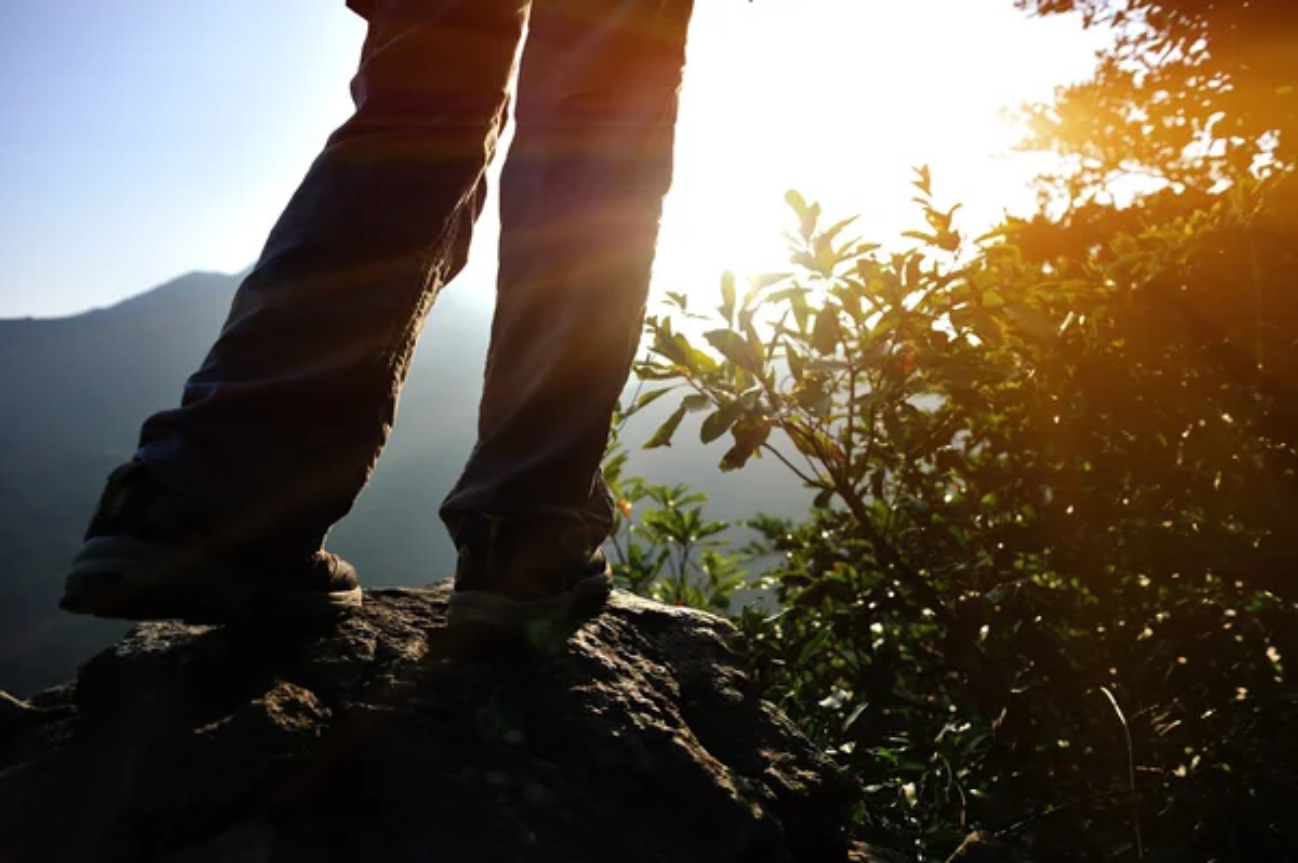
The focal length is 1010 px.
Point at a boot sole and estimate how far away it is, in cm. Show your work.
Position in the image: (184, 589)
Endpoints: (68, 576), (358, 608)
Apparent size = √((358 - 68)² + (608 - 576)²) = 292 px
Actual size ≈ 27.8 cm
Depth = focal length · actual size / apparent size = 1010 · 27.8 / 292 = 96.2 cm
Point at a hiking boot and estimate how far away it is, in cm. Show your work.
Position in the image: (193, 567)
Endpoints: (85, 543), (360, 602)
Apparent size = √((360 - 85)² + (602 - 543)²) = 281 px
Actual size ≈ 27.2 cm
Depth = focal length · actual size / apparent size = 1010 · 27.2 / 281 = 97.8 cm
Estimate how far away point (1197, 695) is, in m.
1.410
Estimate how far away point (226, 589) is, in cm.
99.8
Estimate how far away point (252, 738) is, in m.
0.910
